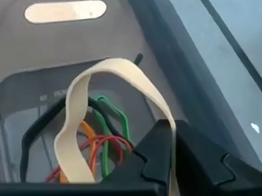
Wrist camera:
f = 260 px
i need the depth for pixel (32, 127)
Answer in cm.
19.5
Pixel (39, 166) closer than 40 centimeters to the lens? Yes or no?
Yes.
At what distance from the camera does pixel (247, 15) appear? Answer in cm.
177.5
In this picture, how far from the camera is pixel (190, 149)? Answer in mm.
78
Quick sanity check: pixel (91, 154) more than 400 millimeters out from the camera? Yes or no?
No.
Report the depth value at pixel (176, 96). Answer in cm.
23.5
